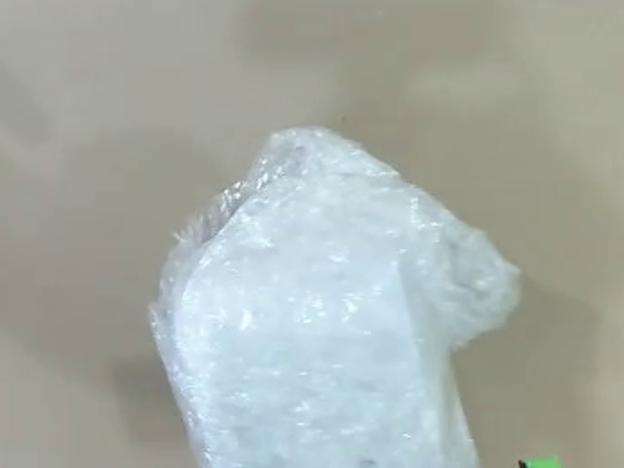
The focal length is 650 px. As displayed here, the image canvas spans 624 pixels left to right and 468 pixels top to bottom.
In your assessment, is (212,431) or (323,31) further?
(323,31)

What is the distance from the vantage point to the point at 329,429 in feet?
0.403

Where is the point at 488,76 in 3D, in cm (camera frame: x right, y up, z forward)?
(5.2, 4.8, 18.6)

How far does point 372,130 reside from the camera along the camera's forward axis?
0.190 metres

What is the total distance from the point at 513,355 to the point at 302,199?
10.9cm

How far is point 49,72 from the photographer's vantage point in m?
0.194

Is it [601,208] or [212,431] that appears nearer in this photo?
[212,431]

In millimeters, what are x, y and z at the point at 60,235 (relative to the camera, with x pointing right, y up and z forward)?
(-82, 1, 201)

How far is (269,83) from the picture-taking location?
0.190m

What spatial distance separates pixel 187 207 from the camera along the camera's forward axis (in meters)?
0.197

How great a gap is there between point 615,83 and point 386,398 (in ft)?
0.417

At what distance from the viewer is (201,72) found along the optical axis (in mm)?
191

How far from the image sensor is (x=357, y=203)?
12.1 cm

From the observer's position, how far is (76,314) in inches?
8.08

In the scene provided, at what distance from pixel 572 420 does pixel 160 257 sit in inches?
5.70

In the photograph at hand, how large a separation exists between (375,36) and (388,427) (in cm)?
11.5

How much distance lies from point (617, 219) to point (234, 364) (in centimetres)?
13.2

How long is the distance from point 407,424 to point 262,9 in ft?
0.417

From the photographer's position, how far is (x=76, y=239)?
20.1 centimetres

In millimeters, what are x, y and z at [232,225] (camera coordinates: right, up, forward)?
(-15, 2, 124)

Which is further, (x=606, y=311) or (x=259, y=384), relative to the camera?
(x=606, y=311)
